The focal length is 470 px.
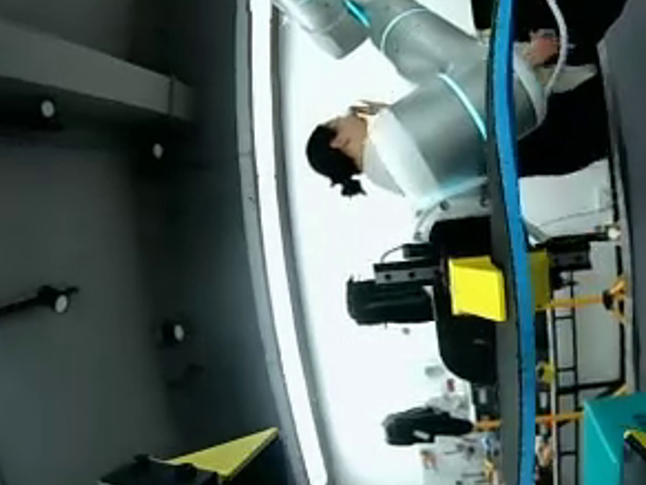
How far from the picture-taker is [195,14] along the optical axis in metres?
3.35

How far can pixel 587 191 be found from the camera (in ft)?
8.98

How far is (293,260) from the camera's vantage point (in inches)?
143.02

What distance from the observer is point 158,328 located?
3267 mm

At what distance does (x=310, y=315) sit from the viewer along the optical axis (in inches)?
142.47

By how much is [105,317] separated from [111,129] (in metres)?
1.22

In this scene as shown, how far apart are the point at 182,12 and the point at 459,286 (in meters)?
3.89

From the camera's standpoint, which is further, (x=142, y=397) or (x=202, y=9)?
(x=202, y=9)

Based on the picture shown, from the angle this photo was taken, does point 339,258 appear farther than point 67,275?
Yes

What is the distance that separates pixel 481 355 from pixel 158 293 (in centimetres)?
333.3

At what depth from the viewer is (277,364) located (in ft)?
10.67

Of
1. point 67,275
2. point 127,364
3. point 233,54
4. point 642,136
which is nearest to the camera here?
point 642,136

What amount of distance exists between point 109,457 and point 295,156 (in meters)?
2.50

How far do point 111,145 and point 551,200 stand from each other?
302.0cm

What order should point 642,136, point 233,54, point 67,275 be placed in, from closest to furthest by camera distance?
point 642,136 → point 67,275 → point 233,54

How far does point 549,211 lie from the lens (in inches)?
112.14

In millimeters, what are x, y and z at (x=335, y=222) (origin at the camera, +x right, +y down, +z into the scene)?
(88, -146, 3471)

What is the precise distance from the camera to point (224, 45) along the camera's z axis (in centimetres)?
331.6

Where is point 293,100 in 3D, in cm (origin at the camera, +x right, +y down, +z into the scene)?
(-27.0, -108.4, 352.9)

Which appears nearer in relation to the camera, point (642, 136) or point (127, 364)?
point (642, 136)

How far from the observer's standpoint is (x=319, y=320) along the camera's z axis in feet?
11.79

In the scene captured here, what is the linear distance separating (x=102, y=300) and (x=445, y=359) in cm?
292.6

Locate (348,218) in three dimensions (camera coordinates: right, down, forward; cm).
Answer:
(18.4, -17.7, 342.7)
